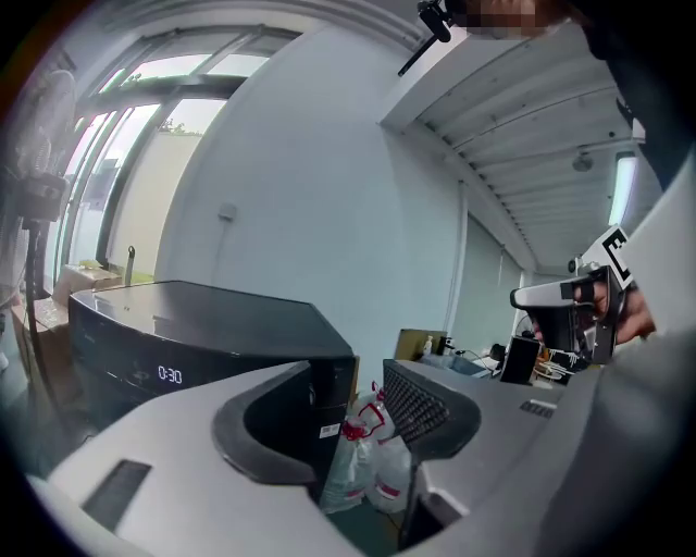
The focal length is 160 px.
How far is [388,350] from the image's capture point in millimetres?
1220

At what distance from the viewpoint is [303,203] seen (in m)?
0.90

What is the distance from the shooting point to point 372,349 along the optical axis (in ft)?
3.80

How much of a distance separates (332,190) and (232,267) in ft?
2.45

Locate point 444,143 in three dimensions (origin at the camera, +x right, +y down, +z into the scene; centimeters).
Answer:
(99.0, -144.9, 125.4)

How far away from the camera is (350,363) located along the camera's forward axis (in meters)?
0.26

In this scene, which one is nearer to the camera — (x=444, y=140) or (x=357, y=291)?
(x=357, y=291)

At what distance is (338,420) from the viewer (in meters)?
0.26

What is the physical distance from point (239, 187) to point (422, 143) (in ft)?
5.26

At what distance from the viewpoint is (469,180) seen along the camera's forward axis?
146.4 centimetres

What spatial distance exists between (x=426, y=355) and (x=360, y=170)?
1.54 metres

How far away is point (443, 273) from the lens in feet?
4.66

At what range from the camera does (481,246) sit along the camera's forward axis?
206.5 centimetres

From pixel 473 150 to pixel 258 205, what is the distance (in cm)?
212.8

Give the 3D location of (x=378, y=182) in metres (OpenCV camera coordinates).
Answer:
(0.220, -0.735, 1.082)

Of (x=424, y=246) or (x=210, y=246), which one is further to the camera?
(x=424, y=246)

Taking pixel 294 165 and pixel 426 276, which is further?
pixel 426 276
